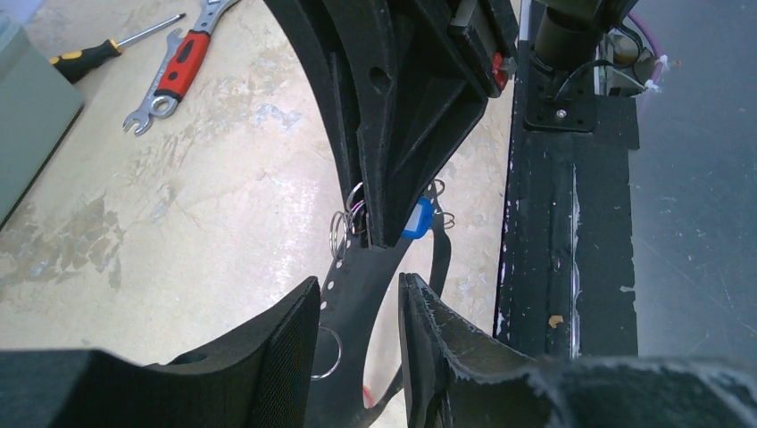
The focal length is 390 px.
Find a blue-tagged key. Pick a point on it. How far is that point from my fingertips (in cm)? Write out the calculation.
Where the fingertips would meet: at (364, 279), depth ≈ 14.8 cm
Blue-tagged key: at (419, 227), depth ≈ 19.8 cm
Forward = object depth - fingertip depth = 19.8 - 14.8 = 5.0 cm
Right of the fingertips ≈ 2.6 cm
Down from the fingertips ≈ -1.8 cm
Distance = sqrt(forward^2 + right^2 + down^2) = sqrt(5.0^2 + 2.6^2 + (-1.8)^2) = 5.9 cm
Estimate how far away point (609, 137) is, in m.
0.388
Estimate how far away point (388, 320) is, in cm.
34.3
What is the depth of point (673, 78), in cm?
41.0
